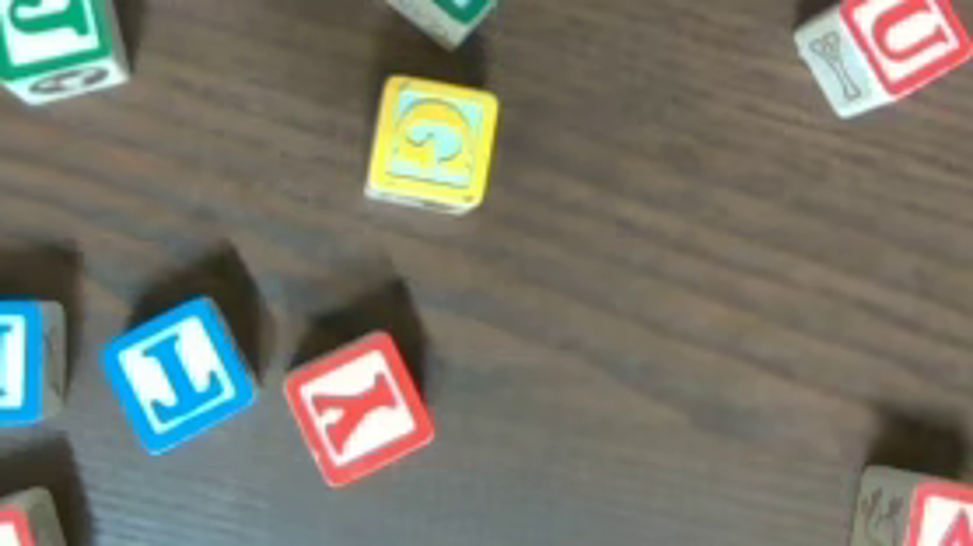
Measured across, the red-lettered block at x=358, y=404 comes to 30 mm.
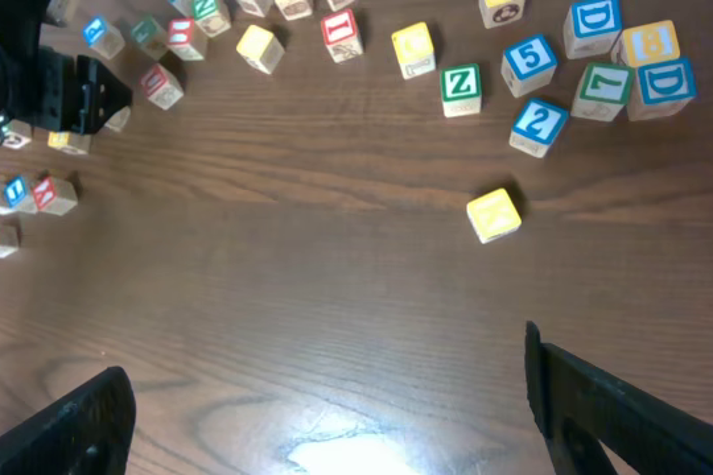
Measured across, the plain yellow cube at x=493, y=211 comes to 32 mm.
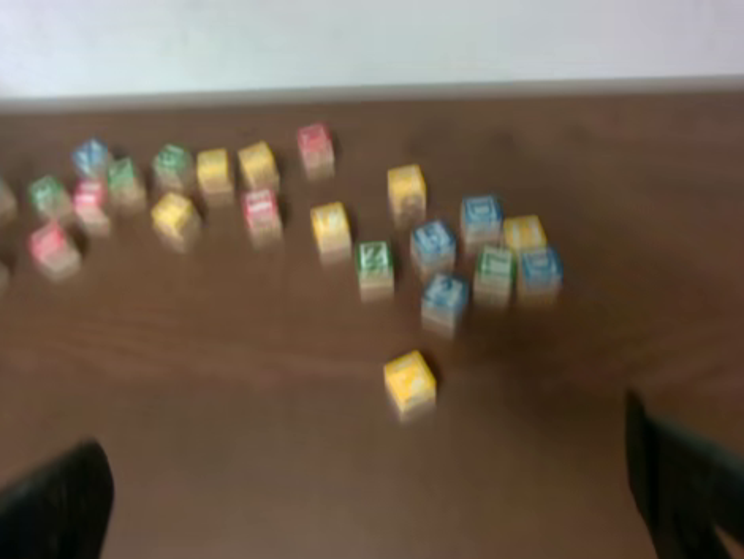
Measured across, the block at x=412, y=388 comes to 34 mm.
